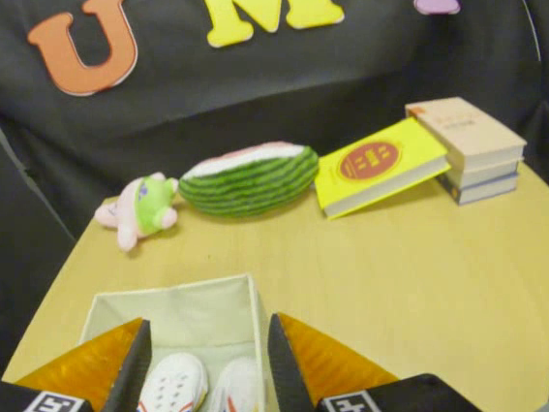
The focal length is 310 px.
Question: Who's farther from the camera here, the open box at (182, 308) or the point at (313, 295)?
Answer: The point at (313, 295) is further.

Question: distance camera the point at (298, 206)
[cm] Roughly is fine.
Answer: 67 cm, roughly.

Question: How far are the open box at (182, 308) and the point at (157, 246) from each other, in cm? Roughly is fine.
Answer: My estimate is 33 cm.

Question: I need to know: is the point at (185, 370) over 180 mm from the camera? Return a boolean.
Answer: True

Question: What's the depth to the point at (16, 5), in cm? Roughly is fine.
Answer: That's 43 cm.

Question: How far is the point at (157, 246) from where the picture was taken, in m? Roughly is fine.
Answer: Depth: 0.62 m.

